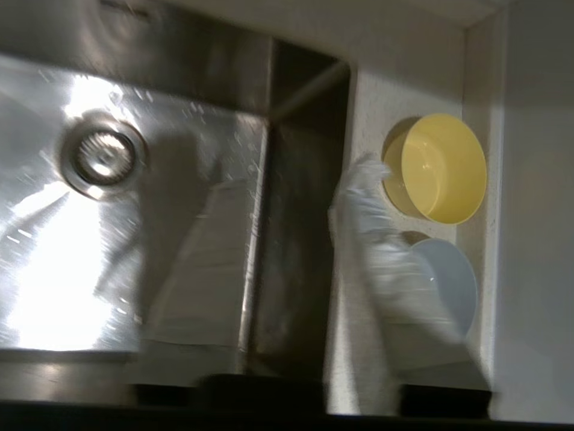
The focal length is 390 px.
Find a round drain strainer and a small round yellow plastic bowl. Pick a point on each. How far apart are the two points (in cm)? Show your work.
Round drain strainer: pixel (102, 148), depth ≈ 55.6 cm
Small round yellow plastic bowl: pixel (435, 184), depth ≈ 48.6 cm
Offset in the image plane ≈ 44.9 cm
Depth offset = 55.6 - 48.6 = 7.0 cm
Straight-line distance = √(offset in the image plane² + depth offset²) = √(44.9² + 7.0²) = 45.4 cm
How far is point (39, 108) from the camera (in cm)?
53.3
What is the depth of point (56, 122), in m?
0.539
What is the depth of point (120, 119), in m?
0.568
